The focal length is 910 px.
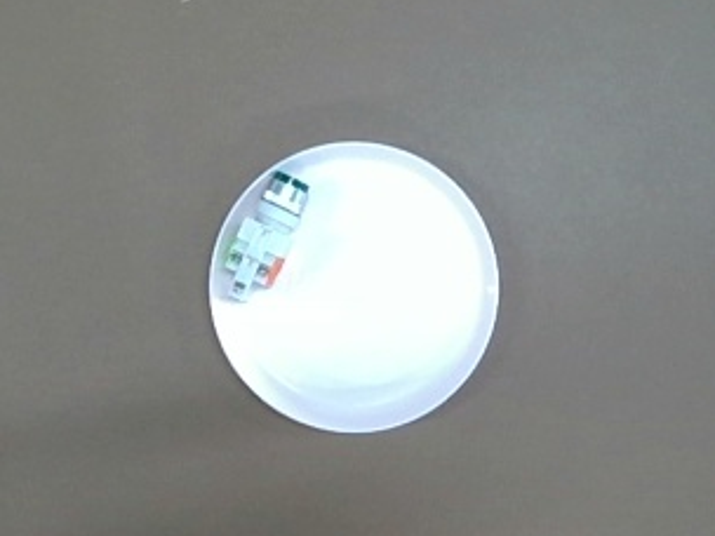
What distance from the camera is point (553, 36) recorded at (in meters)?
0.596

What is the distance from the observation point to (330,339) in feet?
1.965

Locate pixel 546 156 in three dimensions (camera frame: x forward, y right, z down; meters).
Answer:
(0.595, 0.122, -0.071)

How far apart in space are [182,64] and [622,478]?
39.4 cm

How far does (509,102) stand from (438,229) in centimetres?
9.2

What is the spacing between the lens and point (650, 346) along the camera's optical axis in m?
0.592

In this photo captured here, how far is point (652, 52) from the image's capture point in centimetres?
59.3

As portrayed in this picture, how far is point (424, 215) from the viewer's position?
59.5cm

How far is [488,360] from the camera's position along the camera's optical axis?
0.597 m

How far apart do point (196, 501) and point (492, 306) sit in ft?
0.779

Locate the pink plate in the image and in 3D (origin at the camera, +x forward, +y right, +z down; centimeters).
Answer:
(353,287), at (59.8, -0.2, 1.4)

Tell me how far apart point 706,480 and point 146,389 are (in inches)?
14.95

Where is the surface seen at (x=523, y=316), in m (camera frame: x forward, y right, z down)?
(0.596, 0.109, 0.032)

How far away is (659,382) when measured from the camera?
59.2cm

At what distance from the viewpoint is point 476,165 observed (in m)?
0.597
